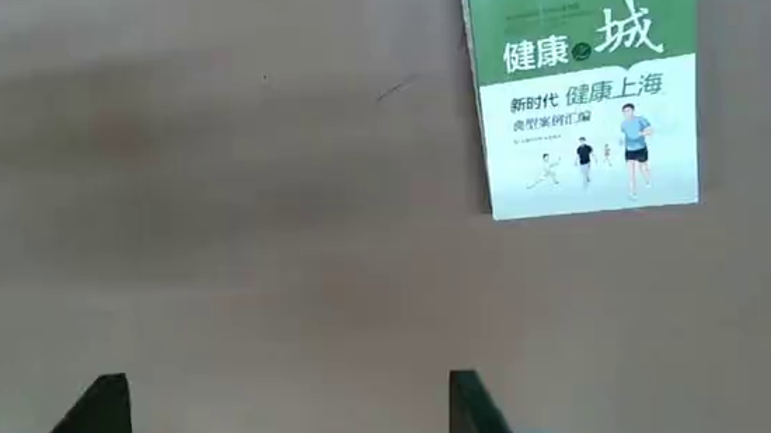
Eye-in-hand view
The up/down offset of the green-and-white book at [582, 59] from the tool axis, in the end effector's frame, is 0.124 m up.
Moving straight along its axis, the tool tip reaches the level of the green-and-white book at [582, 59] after 0.316 m.
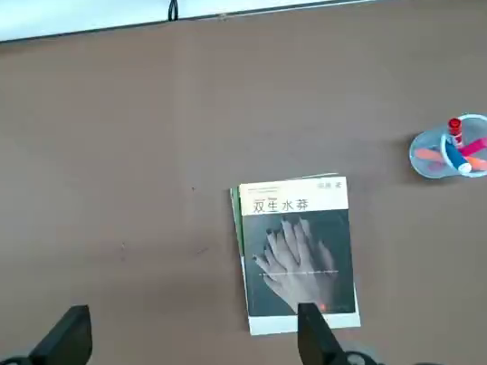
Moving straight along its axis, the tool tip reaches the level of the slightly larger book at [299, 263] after 0.380 m.
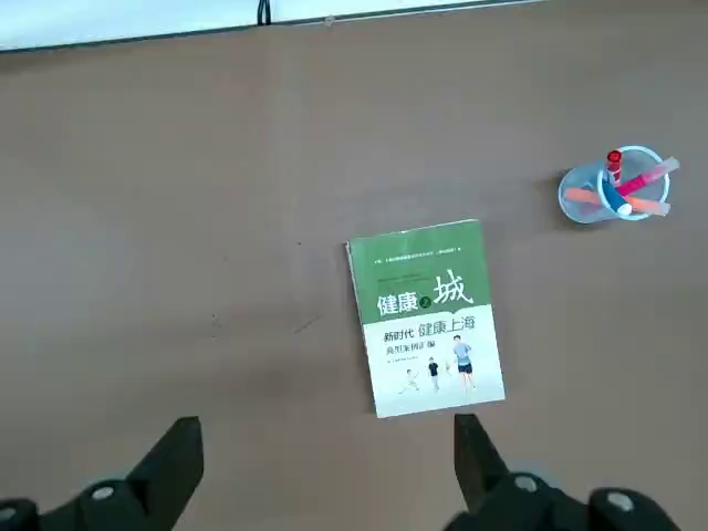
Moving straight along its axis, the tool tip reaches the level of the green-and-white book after 0.404 m.
